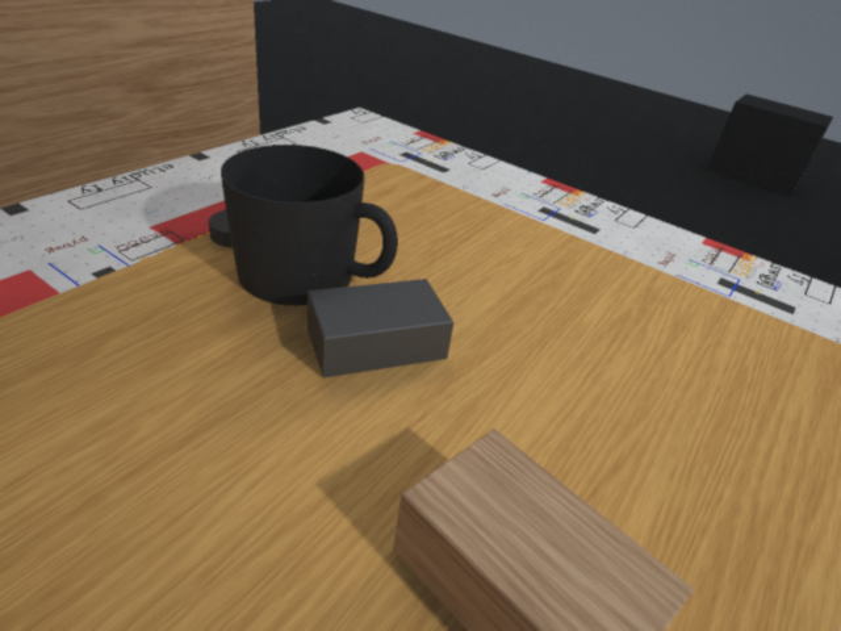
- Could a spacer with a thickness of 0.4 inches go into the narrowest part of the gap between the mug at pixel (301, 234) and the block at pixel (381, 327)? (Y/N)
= Y
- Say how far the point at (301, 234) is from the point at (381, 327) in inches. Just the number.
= 3.0
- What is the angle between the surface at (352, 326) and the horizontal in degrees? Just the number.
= 1
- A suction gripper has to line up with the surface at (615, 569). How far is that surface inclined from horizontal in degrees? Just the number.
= 0
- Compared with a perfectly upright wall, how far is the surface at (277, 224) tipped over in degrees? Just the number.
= 3
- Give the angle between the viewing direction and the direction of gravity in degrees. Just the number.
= 54
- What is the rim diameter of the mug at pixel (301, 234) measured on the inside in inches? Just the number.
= 3.4
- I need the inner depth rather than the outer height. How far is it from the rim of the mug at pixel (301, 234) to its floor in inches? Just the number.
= 2.8
